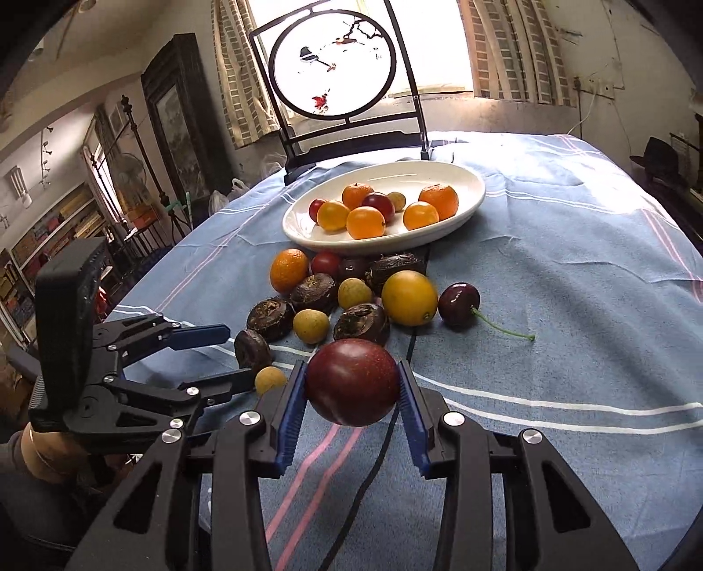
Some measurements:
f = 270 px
### Looking at this photo, what's the depth of point x=558, y=380? Use metres.
0.122 m.

### Between the dark red plum @ x=352, y=383 and point x=491, y=448, what's the distance? Use metres.
0.057 m.

### Of the two, the dark red plum @ x=352, y=383 and point x=548, y=240, which is closest to the camera?
The dark red plum @ x=352, y=383.

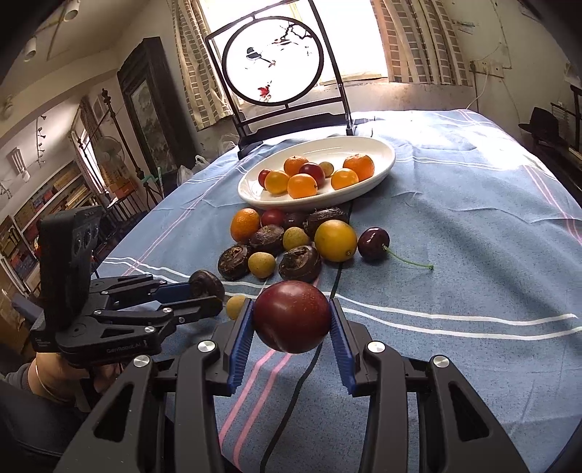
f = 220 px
### Looking at this photo, what's the depth of the red plum @ x=292, y=316? Use metres.
0.102 m.

### Between the red plum @ x=292, y=316 and the table @ x=472, y=254, what's the distance? Use metres.
0.170 m.

### Of the two, the table @ x=472, y=254 and point x=244, y=382, which is closest to the camera?
Point x=244, y=382.

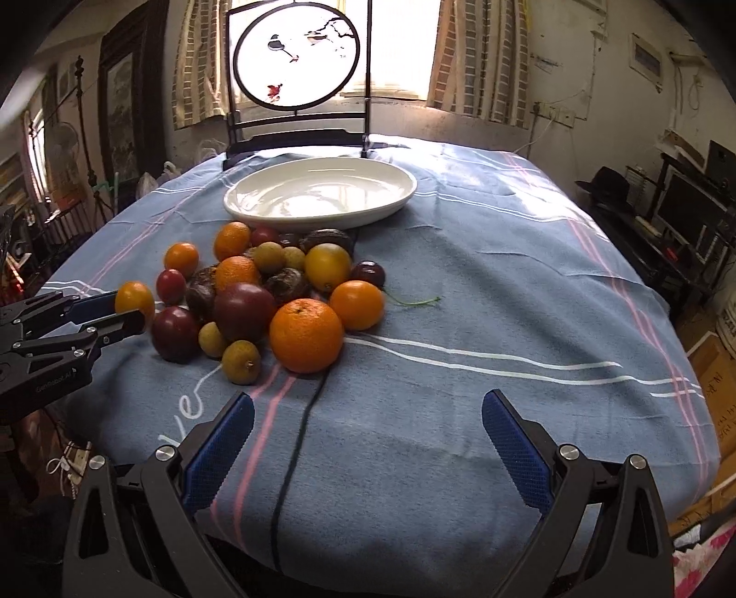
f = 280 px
### Looking at this photo, what's the depth of the large orange @ x=305, y=334? Use metres.
0.154 m.

### Between the large orange @ x=305, y=334 and the held fruit @ x=135, y=299, what's the distance? Use metres.
0.140 m.

### Of the two, the plate @ x=321, y=193 and the held fruit @ x=135, y=299, which is closest to the camera?
The held fruit.

